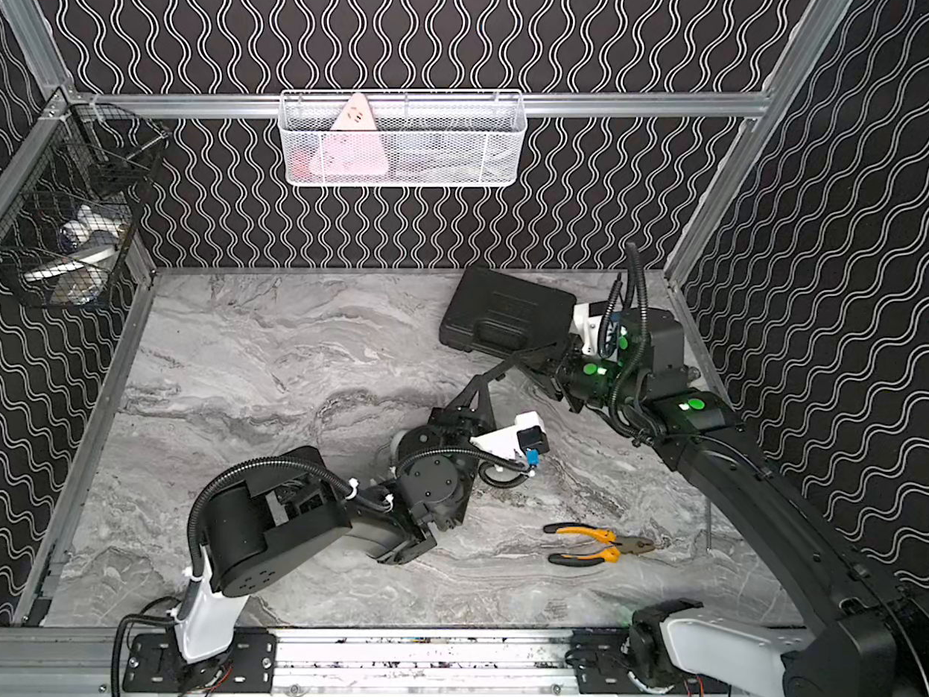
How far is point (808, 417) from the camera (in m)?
0.868
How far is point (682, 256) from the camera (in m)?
1.202
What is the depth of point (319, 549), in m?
0.504
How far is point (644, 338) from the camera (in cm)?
58.9
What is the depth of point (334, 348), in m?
1.105
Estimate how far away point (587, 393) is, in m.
0.682
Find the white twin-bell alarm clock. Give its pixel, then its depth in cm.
(436, 484), 63.5 cm
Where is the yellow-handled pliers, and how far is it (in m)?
(616, 543), 0.860 m
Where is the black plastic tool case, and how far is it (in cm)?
(489, 312), 109.0 cm
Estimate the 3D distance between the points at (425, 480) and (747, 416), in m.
0.739
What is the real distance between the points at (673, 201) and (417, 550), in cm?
87.9
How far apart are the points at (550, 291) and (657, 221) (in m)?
0.285
